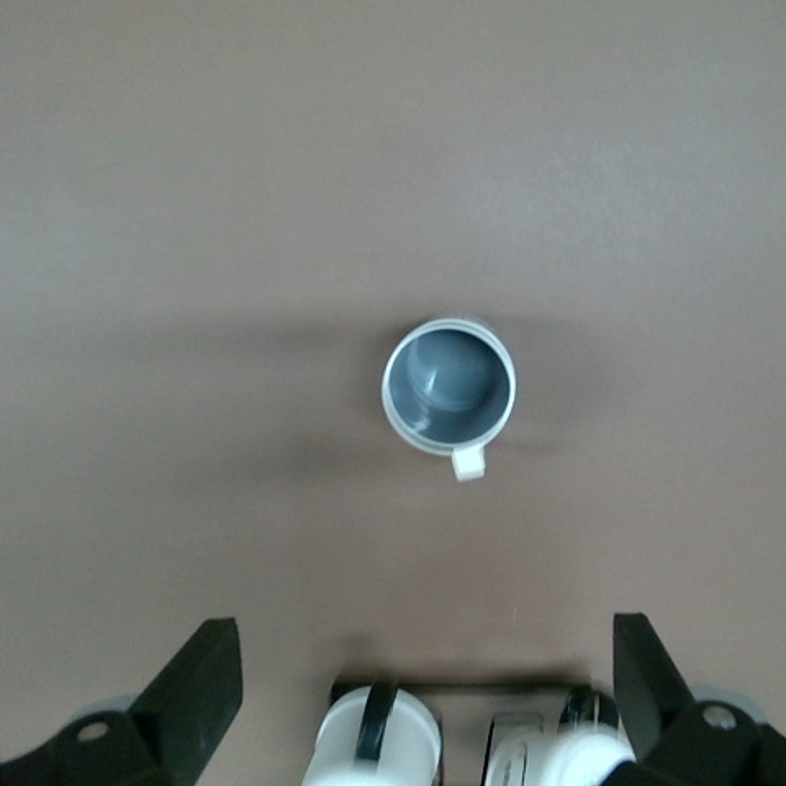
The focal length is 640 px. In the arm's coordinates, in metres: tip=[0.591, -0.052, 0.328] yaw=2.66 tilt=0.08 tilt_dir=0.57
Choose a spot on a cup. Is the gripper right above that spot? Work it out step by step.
Cup: at (449, 383)
Spot straight below the gripper: (468, 393)
Offset right in the image ≈ -0.015 m
Offset up in the image ≈ 0.007 m
Image right, in the arm's axes = (cos(yaw), sin(yaw)) = (cos(2.66), sin(2.66)) = (-0.886, 0.463)
Image up, in the arm's axes = (-sin(yaw), cos(yaw)) = (-0.463, -0.886)
Move = offset right × image right + offset up × image up = -0.015 × (-0.886, 0.463) + 0.007 × (-0.463, -0.886) = (0.010, -0.013) m
Target = tip + move = (0.591, -0.052) + (0.010, -0.013) = (0.601, -0.065) m
Length of the move = √(0.010² + (-0.013)²) = 0.016 m
Lined up (within 0.02 m)? 0.016 < 0.02, so yes
